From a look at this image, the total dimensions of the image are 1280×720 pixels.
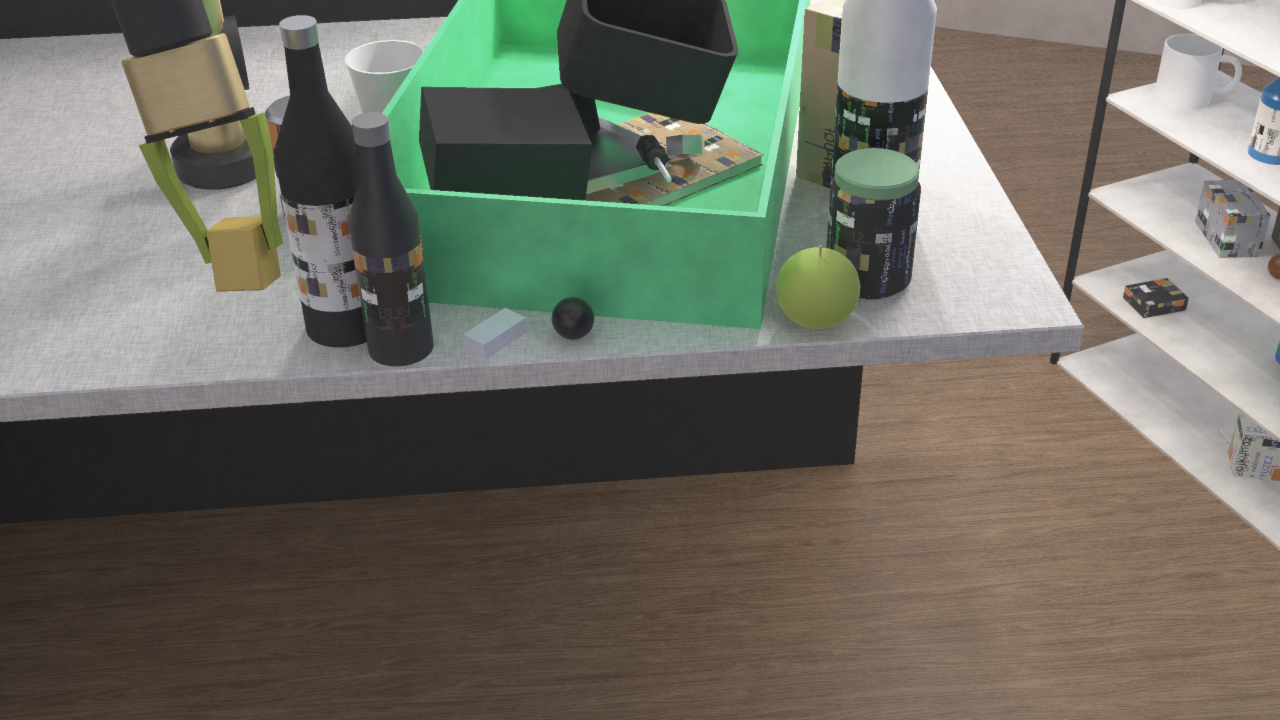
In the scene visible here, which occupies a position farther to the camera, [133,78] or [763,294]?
[763,294]

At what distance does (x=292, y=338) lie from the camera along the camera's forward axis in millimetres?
1365

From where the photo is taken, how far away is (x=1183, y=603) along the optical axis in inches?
87.61

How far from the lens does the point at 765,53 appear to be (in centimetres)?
183.9

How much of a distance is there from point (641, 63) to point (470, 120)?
188mm

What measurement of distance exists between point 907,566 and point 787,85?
3.382 feet

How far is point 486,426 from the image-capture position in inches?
93.90

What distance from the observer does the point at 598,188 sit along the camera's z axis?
146.3 cm

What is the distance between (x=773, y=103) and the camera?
1.739 m

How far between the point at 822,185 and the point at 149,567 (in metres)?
1.331

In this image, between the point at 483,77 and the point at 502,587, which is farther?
the point at 502,587

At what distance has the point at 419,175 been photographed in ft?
5.213

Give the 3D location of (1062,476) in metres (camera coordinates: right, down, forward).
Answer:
(0.711, 0.196, 2.468)

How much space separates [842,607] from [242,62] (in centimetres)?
121.6

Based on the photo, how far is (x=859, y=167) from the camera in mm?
1358

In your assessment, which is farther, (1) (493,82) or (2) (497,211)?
(1) (493,82)

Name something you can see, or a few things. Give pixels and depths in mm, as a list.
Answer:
- block [241, 255]: 1159 mm
- screwdriver [653, 154]: 1442 mm

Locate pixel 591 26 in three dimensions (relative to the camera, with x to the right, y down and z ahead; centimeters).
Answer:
(-4.8, -32.8, 144.1)
